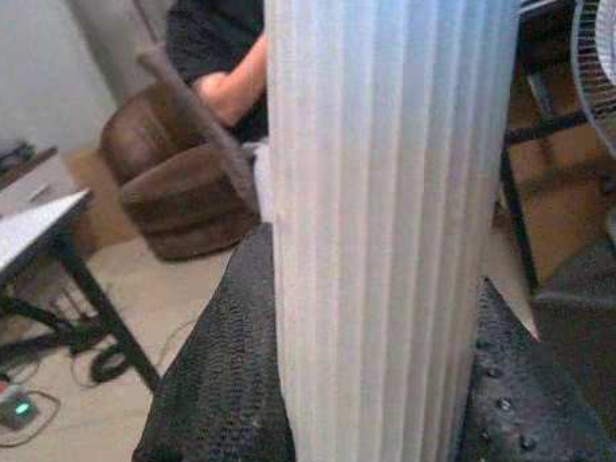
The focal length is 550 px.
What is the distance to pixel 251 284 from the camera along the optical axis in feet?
0.237

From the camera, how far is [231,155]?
133.0 centimetres

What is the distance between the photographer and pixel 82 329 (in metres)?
0.924

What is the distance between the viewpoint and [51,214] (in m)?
0.819

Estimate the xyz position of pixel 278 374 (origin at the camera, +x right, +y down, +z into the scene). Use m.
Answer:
(-0.003, 0.016, 0.061)

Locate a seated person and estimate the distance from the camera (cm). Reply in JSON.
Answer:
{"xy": [216, 12], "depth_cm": 130.6}

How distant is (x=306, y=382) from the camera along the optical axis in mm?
58

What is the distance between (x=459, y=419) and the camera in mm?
61

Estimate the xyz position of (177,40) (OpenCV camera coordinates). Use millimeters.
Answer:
(-313, -458, 1282)

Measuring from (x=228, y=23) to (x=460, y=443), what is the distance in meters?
1.375

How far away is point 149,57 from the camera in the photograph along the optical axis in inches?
48.70

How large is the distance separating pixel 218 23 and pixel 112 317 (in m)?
0.772

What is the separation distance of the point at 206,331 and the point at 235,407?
1.3 cm

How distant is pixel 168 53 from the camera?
1280mm
